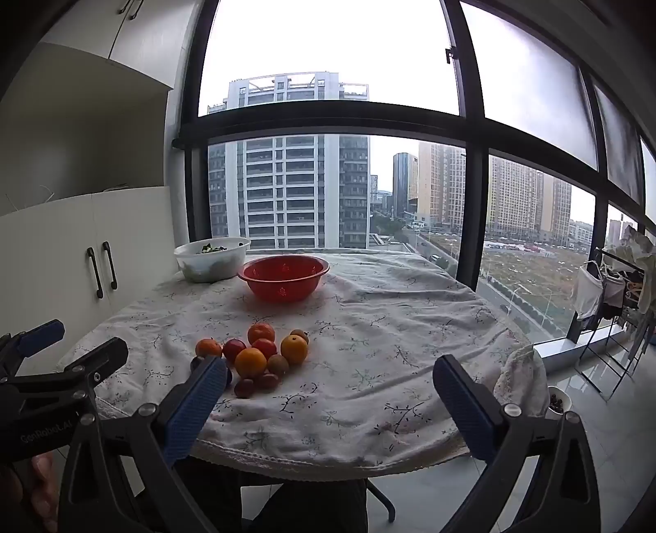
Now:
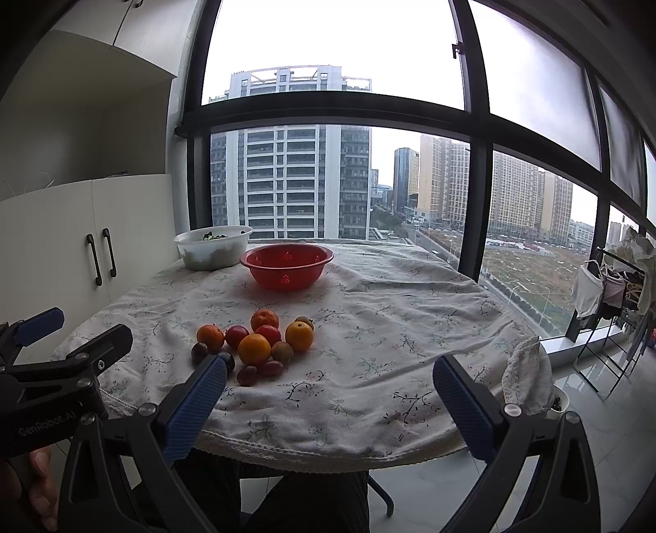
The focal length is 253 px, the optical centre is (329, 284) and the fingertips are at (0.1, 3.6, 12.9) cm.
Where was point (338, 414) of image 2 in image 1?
[331, 425]
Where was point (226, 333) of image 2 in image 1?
[224, 346]
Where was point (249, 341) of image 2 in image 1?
[246, 354]
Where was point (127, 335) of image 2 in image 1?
[123, 348]
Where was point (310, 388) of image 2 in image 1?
[304, 400]
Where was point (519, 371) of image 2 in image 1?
[512, 380]
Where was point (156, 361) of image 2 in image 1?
[156, 374]
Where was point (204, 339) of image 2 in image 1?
[202, 353]
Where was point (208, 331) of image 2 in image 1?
[206, 344]
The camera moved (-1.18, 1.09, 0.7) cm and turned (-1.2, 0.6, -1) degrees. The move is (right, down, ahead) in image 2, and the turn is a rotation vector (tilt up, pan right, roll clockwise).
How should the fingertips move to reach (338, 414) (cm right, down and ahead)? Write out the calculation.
Same point in image 1: (331, 425)
Lens distortion: too large to triangulate
Depth by eye ≈ 21.0 cm
Right of the camera ≈ 0.9 cm
Down from the camera ≈ 11.9 cm
Offset = (right, down, depth) − fingertips = (0.9, 11.9, 21.0) − (0.1, 3.6, 12.9) = (0.8, 8.3, 8.1) cm
Between the fingers? no
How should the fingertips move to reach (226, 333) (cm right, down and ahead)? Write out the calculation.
Same point in image 1: (224, 346)
Lens distortion: small
Corrected for the turn = (224, 346) rotated by (1.2, -0.6, 1) degrees = (220, 339)
Shift in x = 220 − 226 = -6 px, too small to triangulate
Depth by eye ≈ 30.2 cm
Right of the camera ≈ -13.2 cm
Down from the camera ≈ 6.3 cm
Offset = (right, down, depth) − fingertips = (-13.2, 6.3, 30.2) − (0.1, 3.6, 12.9) = (-13.3, 2.7, 17.3) cm
Between the fingers? no
